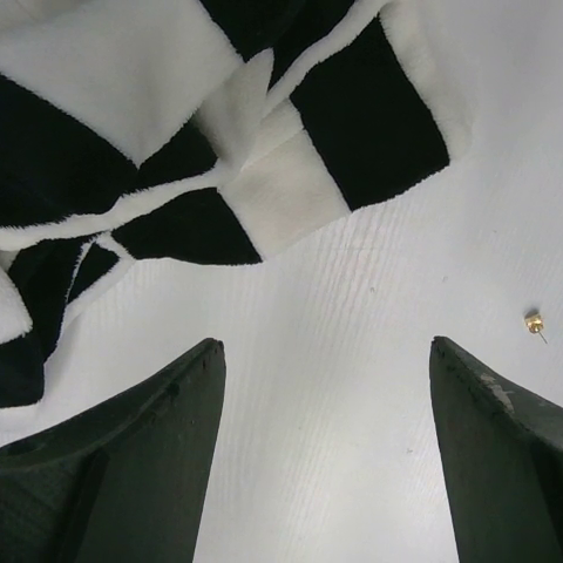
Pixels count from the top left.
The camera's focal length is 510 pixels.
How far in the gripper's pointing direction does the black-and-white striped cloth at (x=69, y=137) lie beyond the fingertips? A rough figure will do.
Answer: Still 0.04 m.
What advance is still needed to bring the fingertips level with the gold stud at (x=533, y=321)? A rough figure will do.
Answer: Around 0.10 m forward.
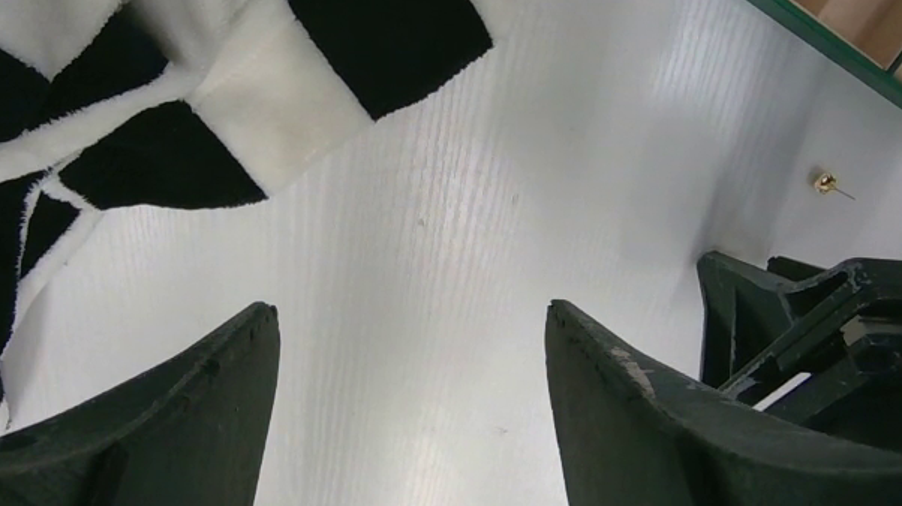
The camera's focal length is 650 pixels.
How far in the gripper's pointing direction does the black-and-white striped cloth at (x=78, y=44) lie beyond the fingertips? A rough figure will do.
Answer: Still 0.06 m.
